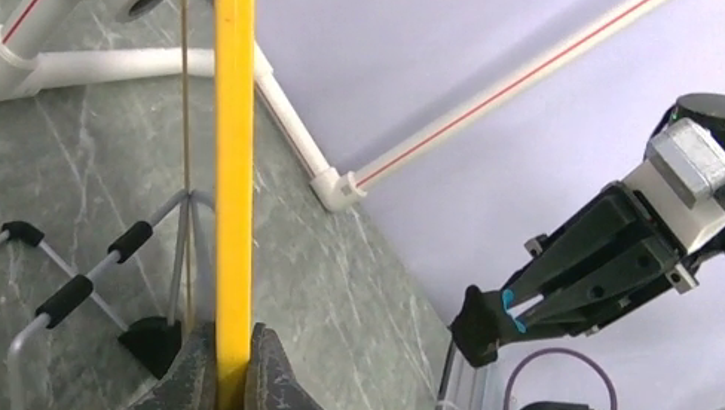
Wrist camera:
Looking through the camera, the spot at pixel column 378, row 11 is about 806 millimeters away.
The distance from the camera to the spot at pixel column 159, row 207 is 503 millimeters.
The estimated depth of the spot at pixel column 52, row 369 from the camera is 347 millimeters.
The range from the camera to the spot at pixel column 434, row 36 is 800 millimeters.
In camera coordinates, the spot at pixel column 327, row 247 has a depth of 709 millimeters.
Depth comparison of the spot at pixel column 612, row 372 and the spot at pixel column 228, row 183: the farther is the spot at pixel column 612, row 372.
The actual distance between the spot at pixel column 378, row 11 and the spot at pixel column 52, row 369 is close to 596 millimeters.
